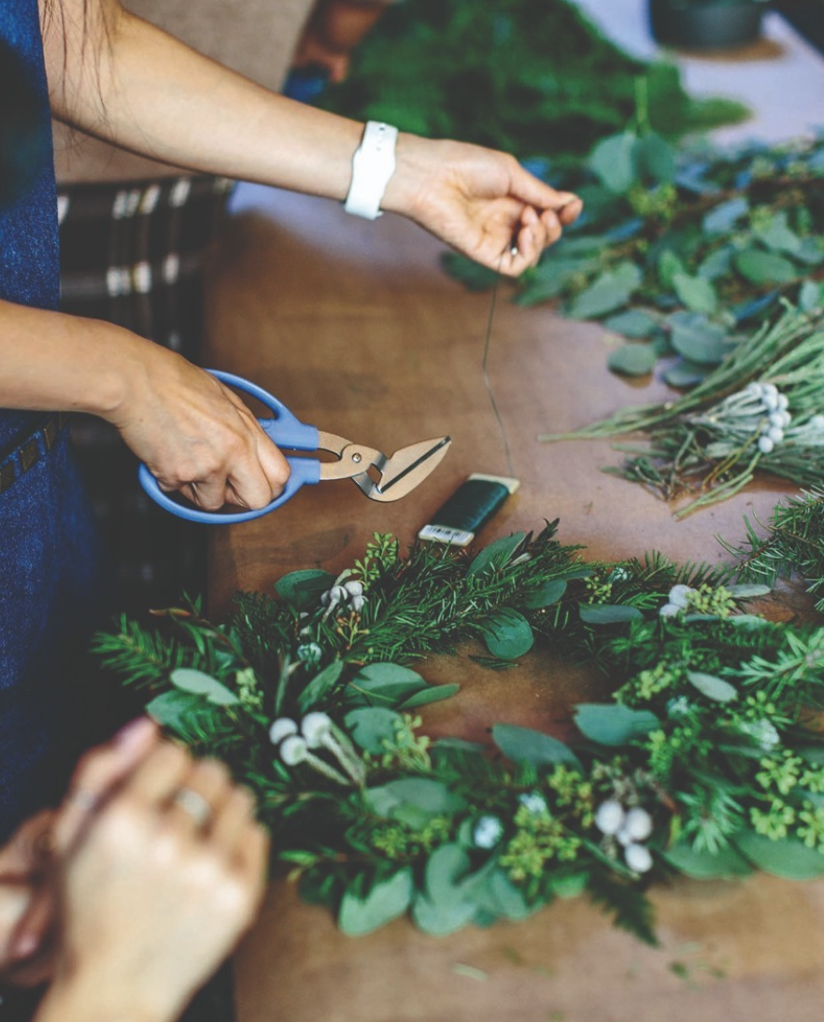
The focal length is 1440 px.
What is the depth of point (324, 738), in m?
0.733
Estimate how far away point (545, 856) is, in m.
0.697
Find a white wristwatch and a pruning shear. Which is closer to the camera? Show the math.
White wristwatch: at (371, 170), depth ≈ 99.4 cm
Pruning shear: at (316, 470), depth ≈ 86.5 cm
Comparison: 86.5 < 99.4
Closer: pruning shear
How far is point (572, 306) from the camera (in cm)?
111.2
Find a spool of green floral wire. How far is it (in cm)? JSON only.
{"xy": [468, 509], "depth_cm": 89.1}
